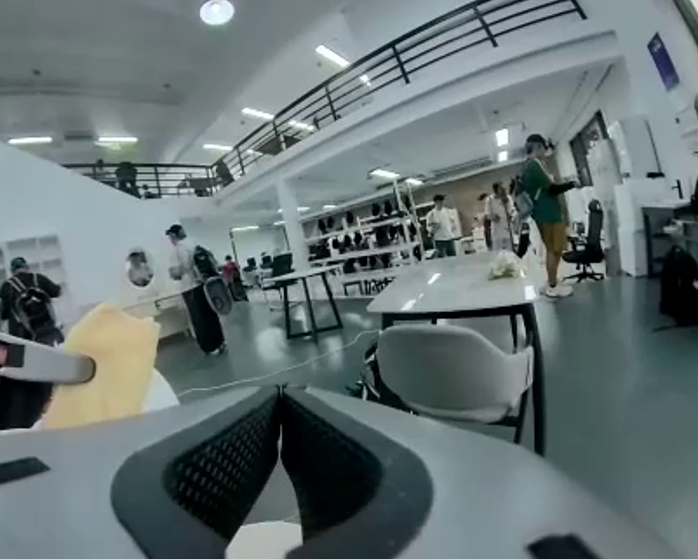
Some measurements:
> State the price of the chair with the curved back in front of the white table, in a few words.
Can't tell from the photo.
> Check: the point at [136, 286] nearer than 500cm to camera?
Yes.
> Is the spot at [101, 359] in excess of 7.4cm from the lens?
Yes.
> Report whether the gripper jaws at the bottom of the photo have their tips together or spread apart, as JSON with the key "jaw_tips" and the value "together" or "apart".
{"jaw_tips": "together"}
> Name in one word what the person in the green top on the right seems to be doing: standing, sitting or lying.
Standing
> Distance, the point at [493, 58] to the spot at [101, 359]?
Approximately 374cm.
